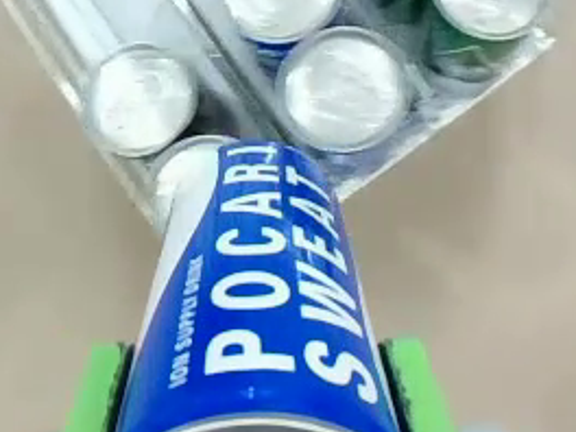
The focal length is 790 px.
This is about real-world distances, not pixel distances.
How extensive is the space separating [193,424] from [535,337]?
37.3cm

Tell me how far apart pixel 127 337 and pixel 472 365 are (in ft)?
0.672

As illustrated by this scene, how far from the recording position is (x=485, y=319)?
0.446 metres

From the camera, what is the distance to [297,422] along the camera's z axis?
10.7 cm

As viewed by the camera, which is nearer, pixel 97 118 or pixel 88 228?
pixel 97 118

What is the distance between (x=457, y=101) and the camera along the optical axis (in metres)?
0.441

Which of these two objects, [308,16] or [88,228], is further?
[88,228]

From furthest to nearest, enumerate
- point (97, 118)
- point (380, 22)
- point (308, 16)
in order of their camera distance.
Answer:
point (380, 22)
point (97, 118)
point (308, 16)

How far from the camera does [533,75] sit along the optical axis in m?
0.444

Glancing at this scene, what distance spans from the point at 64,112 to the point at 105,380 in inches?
14.54

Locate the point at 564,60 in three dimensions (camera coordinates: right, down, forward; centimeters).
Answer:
(16.5, -9.0, 44.3)

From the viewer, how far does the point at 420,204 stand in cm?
45.0

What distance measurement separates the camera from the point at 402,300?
0.451m

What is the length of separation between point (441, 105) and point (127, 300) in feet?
0.715

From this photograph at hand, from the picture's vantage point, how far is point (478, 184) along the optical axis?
1.467 feet

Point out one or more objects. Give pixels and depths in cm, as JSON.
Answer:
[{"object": "blue-and-white beverage can", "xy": [258, 350], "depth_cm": 12.0}]

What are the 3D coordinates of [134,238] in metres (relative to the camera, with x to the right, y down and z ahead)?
(-0.092, 0.014, 0.467)

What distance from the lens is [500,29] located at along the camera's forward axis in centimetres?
31.0
